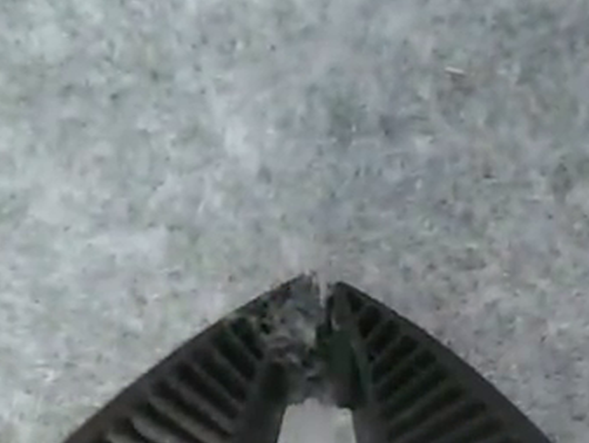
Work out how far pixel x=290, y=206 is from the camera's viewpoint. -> approx. 13.3 cm
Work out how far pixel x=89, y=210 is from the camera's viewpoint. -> approx. 13.4 cm
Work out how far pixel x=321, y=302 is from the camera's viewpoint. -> approx. 13.1 cm
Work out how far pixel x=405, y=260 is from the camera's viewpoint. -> approx. 13.6 cm
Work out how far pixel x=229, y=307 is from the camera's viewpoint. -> approx. 13.9 cm
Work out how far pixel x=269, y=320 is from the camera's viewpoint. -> approx. 12.1 cm
